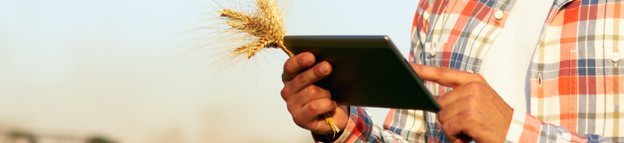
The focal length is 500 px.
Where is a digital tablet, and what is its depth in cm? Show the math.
Pixel: (366, 71)
Opposite edges: (287, 35), (439, 105)
Apparent span = sqrt((439 - 287)**2 + (105 - 35)**2) = 167 px
Actual span ~ 20.0 cm
Distance from the camera = focal length * actual span / apparent span = 500 * 20.0 / 167 = 59.9 cm
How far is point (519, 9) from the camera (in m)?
0.886
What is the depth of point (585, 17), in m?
0.779
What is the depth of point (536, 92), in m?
0.804
